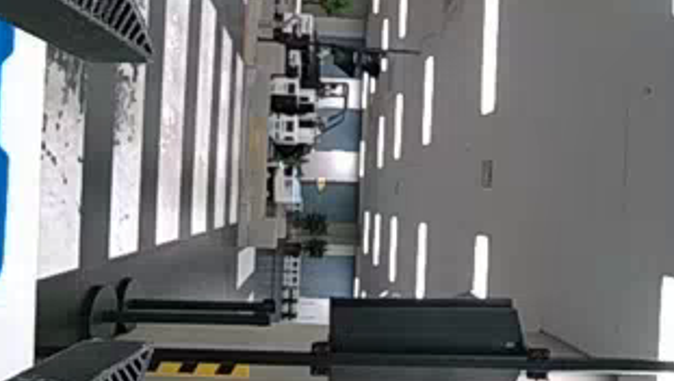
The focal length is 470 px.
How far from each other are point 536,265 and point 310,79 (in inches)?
270.41

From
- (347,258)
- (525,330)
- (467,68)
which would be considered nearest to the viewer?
(525,330)

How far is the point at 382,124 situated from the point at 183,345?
819.2 cm

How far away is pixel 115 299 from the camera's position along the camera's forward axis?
8.093 ft

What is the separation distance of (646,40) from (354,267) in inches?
399.01

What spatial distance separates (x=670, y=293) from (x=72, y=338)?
105.29 inches

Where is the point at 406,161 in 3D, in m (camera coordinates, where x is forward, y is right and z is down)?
(7.725, 1.131, -0.476)

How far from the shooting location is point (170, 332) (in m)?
2.52

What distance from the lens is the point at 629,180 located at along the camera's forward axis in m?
2.37

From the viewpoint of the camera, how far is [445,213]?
5.50 metres

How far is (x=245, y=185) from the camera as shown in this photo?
22.229ft

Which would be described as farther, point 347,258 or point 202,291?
point 347,258

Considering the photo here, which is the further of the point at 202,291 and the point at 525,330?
the point at 202,291

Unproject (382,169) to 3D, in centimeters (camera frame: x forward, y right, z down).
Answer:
(1019.2, 97.9, -44.1)

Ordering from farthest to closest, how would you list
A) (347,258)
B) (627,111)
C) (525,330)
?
(347,258), (525,330), (627,111)

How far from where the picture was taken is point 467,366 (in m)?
1.60

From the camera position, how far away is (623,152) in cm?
242.7

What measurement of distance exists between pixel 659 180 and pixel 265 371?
205.6 cm

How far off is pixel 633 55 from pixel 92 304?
2939 mm

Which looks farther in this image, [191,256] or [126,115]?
[191,256]

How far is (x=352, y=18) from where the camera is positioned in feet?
37.62

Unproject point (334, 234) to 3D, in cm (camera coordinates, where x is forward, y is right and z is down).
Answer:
(1160.8, -5.7, 110.5)

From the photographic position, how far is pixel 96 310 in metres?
2.25
